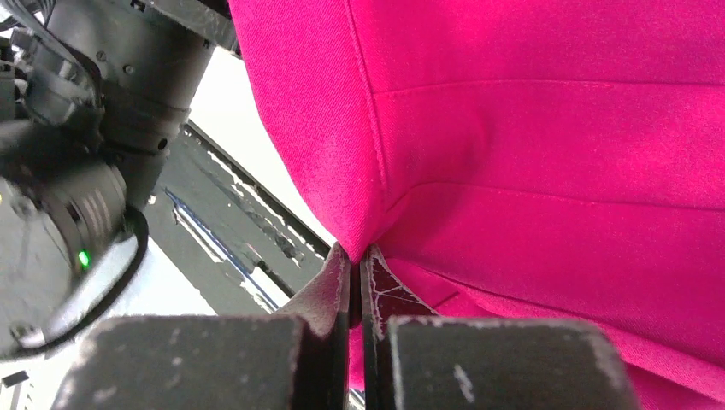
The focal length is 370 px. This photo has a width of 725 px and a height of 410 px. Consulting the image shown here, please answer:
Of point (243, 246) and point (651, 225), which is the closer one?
point (651, 225)

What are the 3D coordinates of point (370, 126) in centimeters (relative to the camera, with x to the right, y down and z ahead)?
(0.3, -2.6, 12.3)

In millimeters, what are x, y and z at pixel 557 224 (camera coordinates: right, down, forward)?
(97, 9, 181)

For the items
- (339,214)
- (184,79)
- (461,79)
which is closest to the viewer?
(339,214)

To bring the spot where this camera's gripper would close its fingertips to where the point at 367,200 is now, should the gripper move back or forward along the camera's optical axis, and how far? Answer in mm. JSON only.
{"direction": "back", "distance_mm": 26}

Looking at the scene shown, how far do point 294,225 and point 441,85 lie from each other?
0.15m

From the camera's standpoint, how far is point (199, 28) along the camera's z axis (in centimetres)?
13.3

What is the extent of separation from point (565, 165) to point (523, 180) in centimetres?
2.0

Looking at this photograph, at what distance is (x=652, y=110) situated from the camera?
0.16 metres

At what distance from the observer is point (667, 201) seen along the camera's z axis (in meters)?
0.17

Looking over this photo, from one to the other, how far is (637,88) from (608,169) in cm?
3.7

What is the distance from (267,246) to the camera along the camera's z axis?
0.28 m

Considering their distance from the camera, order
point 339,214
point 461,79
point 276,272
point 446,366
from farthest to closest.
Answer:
point 276,272 > point 461,79 > point 339,214 > point 446,366

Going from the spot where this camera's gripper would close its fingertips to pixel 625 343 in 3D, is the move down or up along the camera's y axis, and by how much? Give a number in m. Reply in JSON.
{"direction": "down", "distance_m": 0.046}

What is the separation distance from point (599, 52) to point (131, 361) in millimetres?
200

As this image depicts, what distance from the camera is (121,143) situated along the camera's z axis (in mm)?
150

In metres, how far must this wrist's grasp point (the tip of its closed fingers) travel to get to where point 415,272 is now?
0.05

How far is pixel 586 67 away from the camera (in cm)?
16.7

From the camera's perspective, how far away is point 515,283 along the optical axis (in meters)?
0.19

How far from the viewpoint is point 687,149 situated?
0.520 feet

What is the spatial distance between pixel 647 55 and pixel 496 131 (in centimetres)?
6.7

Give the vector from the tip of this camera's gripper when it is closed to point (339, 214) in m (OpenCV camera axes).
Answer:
(-0.005, -0.014, -0.027)

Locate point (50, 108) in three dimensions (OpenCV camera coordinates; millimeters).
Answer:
(-118, -37, 139)

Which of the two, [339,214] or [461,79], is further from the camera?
[461,79]

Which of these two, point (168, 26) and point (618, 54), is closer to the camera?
point (168, 26)

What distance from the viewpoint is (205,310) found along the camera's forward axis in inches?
12.69

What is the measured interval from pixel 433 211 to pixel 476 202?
24 mm
